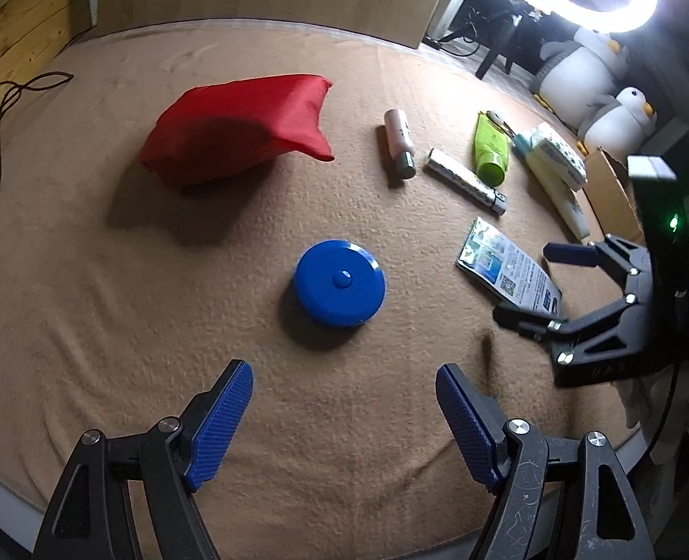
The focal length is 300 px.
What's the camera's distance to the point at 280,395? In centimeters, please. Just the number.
14.7
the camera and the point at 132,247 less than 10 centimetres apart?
no
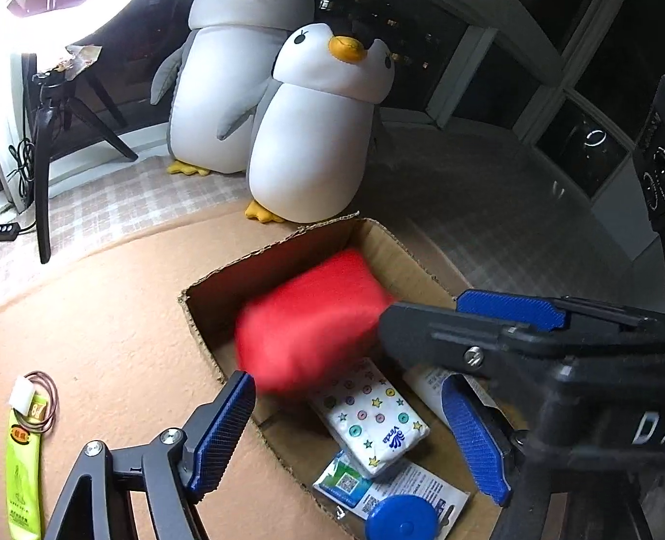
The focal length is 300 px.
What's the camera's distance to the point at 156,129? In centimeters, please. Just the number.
35.3
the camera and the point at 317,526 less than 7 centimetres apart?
no
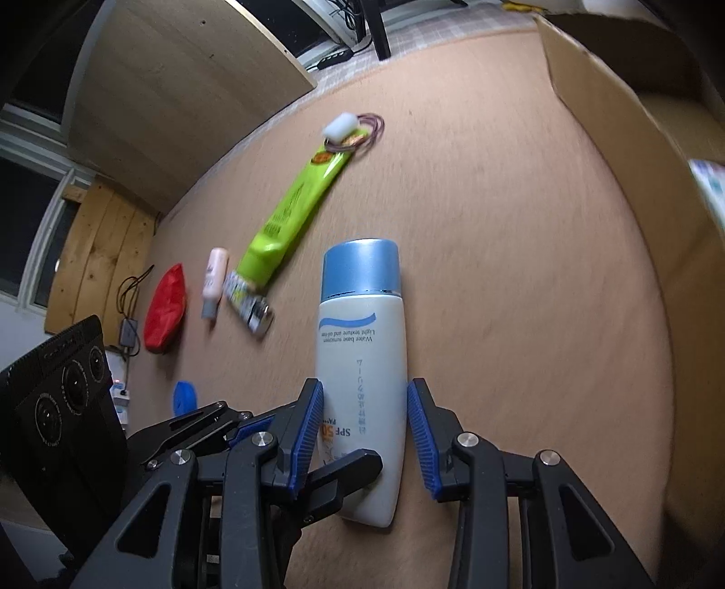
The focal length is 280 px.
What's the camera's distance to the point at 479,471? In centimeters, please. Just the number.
6.4
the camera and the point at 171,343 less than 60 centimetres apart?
yes
